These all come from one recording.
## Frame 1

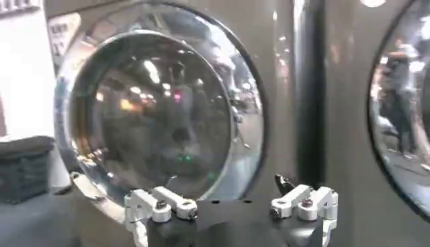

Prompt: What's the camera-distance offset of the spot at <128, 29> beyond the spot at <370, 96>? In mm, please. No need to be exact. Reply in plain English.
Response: By about 123 mm.

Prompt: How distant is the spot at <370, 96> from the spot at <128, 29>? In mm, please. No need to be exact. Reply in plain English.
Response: They're about 547 mm apart.

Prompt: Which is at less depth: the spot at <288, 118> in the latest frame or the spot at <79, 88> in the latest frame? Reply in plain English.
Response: Closer: the spot at <288, 118> in the latest frame

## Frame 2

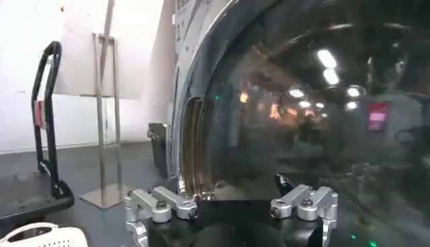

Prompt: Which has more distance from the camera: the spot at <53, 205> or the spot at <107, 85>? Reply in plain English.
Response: I'd go with the spot at <107, 85>.

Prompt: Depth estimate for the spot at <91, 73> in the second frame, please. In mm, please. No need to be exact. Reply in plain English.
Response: 1327 mm or so.

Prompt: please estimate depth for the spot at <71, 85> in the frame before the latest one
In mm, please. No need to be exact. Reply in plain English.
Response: About 597 mm.

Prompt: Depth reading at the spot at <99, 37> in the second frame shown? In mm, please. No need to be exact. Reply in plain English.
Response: About 1307 mm from the camera.

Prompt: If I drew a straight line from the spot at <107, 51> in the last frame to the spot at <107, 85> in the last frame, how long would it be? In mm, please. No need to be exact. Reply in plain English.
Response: Around 217 mm.

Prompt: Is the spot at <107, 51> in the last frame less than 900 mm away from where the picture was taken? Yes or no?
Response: No.

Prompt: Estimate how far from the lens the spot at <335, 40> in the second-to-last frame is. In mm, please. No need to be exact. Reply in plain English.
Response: 410 mm from the camera.

